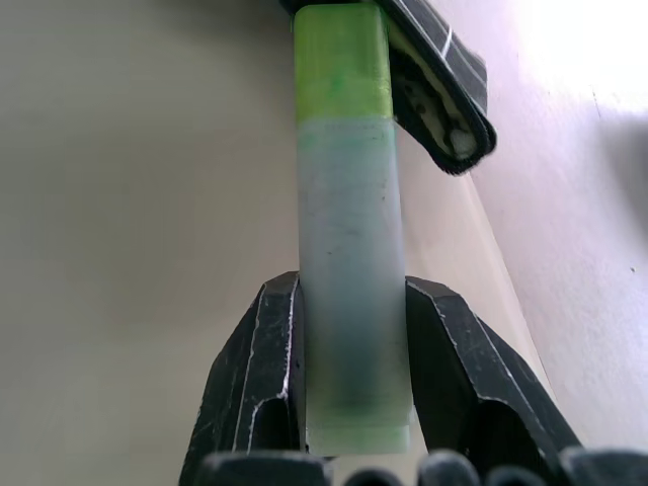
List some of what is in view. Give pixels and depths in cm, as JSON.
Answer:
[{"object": "highlighter", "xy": [349, 253], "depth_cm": 8.5}]

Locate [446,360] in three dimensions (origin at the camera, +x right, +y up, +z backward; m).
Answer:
(0.021, -0.020, -0.066)

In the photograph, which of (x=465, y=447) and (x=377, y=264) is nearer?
(x=465, y=447)

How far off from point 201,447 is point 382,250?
50 mm

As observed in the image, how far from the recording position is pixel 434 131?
141mm

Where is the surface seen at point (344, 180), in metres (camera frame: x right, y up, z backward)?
(0.006, 0.014, -0.087)

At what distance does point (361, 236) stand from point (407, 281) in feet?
0.05

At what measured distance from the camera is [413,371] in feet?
0.27

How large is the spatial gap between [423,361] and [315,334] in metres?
0.02

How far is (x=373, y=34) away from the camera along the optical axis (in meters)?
0.10

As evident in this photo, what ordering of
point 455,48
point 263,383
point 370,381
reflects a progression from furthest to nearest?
1. point 455,48
2. point 370,381
3. point 263,383

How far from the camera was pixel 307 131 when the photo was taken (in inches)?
3.60

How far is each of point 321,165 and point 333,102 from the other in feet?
0.05

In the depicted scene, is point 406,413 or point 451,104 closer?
point 406,413

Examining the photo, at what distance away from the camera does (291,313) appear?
74 millimetres

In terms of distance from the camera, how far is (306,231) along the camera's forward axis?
88mm

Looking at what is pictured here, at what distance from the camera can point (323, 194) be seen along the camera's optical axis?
0.09 meters

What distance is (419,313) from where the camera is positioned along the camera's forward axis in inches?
3.13
